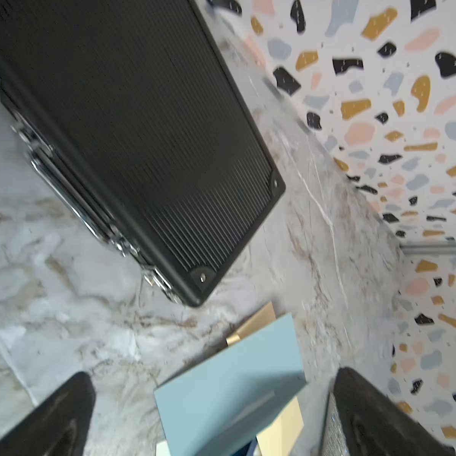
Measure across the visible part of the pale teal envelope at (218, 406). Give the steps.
Actual span: about 22.2 cm
Opposite edges: (166, 437), (301, 359)
Span in pixels = sqrt((301 - 166)^2 + (437 - 359)^2) = 156 px
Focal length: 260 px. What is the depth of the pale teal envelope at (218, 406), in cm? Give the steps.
Depth = focal length * actual span / span in pixels = 260 * 22.2 / 156 = 37.0 cm
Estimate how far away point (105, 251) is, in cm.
26.0
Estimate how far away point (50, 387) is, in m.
0.23
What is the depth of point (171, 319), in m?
0.30
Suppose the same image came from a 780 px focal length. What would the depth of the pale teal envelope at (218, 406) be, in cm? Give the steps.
Depth = focal length * actual span / span in pixels = 780 * 22.2 / 156 = 111.0 cm
